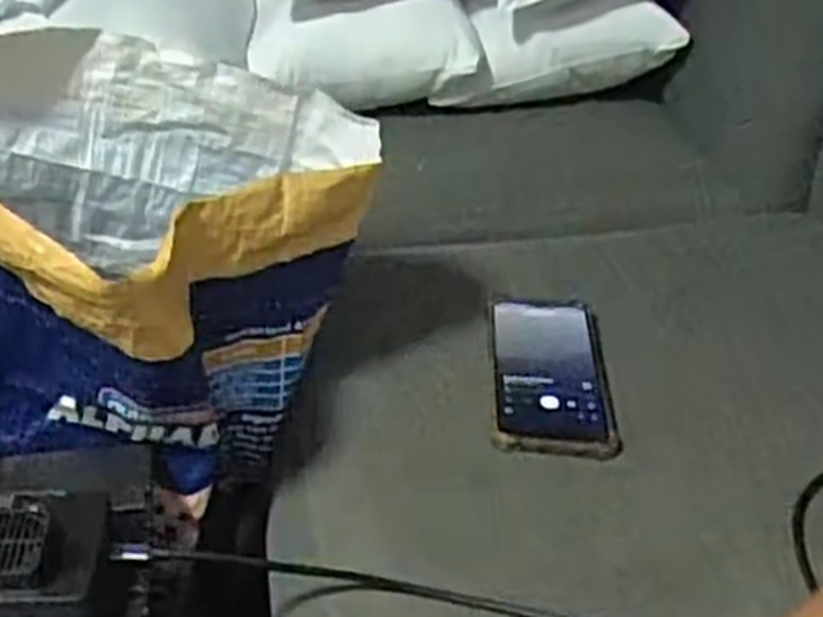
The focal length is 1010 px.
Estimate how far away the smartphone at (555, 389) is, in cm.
72.9
